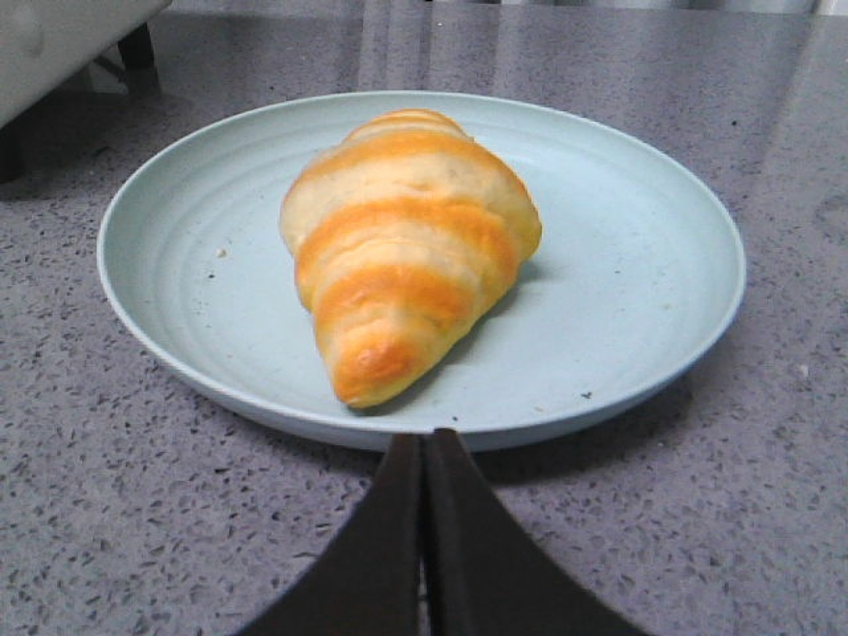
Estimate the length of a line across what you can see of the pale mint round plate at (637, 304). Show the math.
Real size ~ 18.5 cm
Opposite edges: (97, 266), (746, 274)
Apparent size = sqrt((746 - 97)**2 + (274 - 266)**2) = 649 px
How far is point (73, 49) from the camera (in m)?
0.289
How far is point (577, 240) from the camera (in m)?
0.246
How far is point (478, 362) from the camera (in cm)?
19.5
